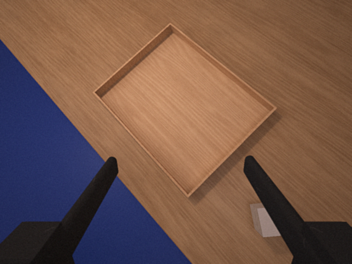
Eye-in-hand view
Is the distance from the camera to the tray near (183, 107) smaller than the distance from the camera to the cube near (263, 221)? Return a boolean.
false
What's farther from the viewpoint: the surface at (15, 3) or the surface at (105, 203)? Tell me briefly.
The surface at (105, 203) sits farther back.
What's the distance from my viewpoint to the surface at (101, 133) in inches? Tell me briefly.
The camera is 16 inches from the surface at (101, 133).
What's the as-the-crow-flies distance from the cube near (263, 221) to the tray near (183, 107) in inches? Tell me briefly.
Close to 10 inches.
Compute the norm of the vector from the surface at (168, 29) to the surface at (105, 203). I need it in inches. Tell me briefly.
Just about 48 inches.
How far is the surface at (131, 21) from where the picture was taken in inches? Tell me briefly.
I'd say 18 inches.
